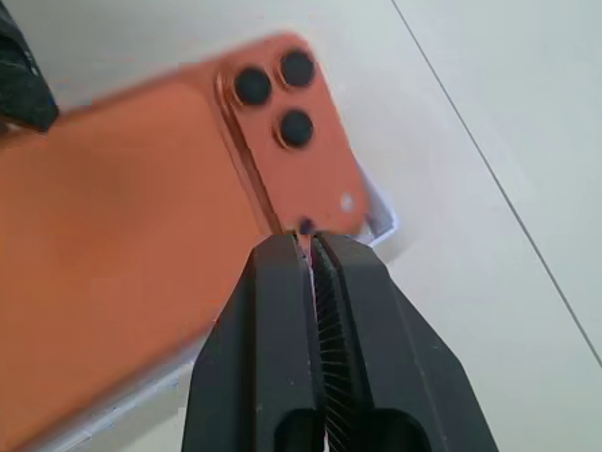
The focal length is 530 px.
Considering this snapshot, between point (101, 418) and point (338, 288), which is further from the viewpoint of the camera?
point (101, 418)

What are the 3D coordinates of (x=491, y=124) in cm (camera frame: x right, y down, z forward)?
(10.1, -5.4, 28.9)

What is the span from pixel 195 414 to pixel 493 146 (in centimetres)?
25.6

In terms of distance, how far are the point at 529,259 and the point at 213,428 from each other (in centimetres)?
23.1

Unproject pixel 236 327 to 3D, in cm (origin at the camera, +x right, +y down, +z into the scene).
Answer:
(-0.8, 1.3, 7.0)

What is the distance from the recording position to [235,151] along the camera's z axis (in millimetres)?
179

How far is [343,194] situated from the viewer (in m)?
0.198

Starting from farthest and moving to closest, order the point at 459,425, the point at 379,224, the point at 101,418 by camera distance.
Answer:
the point at 379,224 > the point at 101,418 > the point at 459,425

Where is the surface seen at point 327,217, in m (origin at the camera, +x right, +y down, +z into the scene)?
(0.009, -0.003, 0.192)

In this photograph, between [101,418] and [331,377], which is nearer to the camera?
[331,377]

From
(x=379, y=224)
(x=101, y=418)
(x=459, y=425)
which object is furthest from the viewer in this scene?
(x=379, y=224)

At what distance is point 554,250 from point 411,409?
9.27 inches

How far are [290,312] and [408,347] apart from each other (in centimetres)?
1.5

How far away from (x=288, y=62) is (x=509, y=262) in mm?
138

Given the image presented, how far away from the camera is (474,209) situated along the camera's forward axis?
257 millimetres

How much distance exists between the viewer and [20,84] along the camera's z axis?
104 millimetres

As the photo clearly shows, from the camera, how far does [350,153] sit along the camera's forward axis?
20.4 cm

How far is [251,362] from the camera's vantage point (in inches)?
2.48

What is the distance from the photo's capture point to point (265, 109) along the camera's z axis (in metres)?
0.186

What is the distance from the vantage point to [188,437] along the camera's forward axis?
0.193 ft

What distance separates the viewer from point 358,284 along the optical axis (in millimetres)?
74

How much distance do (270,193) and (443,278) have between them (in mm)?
94
